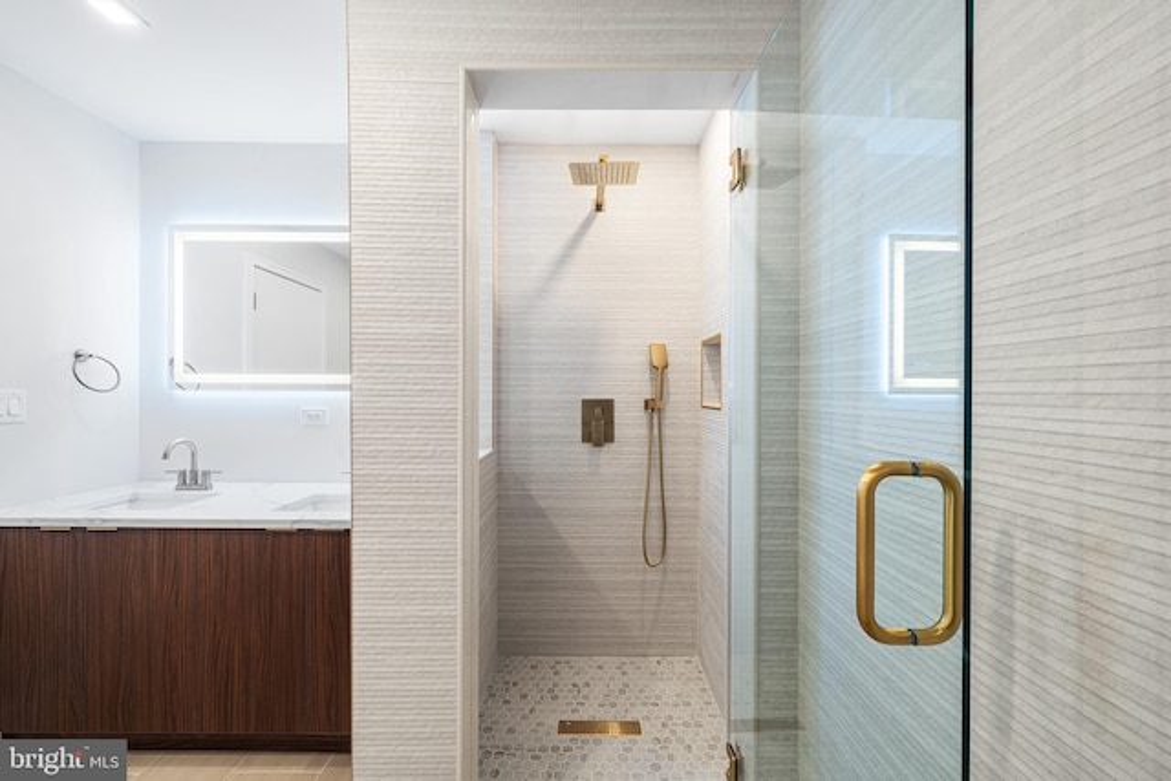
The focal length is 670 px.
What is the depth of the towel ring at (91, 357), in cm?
265.0
